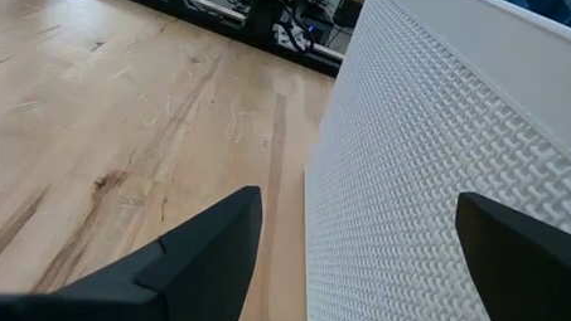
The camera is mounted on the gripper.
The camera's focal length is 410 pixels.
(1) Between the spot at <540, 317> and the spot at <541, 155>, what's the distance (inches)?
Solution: 2.5 in.
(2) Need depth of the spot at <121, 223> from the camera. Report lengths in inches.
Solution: 11.3 in.
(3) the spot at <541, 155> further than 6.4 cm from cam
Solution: Yes.
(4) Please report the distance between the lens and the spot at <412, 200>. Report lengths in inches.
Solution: 7.5 in.
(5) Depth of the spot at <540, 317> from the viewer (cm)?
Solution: 7.0 cm.
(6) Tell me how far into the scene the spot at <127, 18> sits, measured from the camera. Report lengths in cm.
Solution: 59.8 cm.
